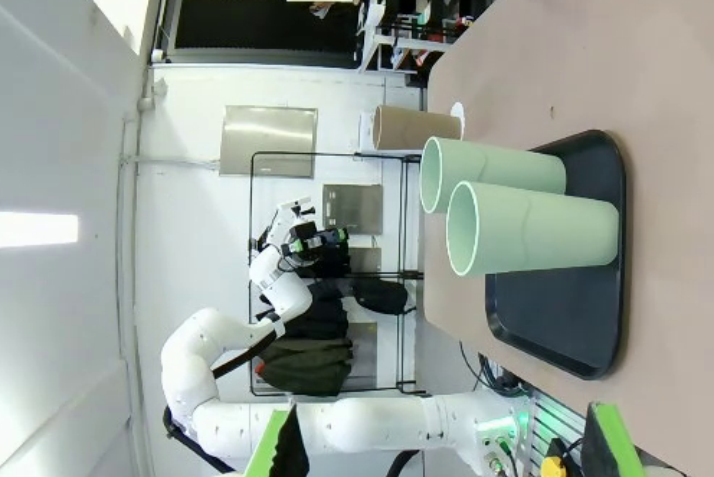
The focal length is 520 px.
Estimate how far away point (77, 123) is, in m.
2.59
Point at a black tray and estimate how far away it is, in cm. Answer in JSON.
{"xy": [560, 314], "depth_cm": 61.3}
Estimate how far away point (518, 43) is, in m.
0.71
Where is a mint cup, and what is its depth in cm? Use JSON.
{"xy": [503, 228], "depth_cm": 44.4}
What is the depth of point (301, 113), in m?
4.17
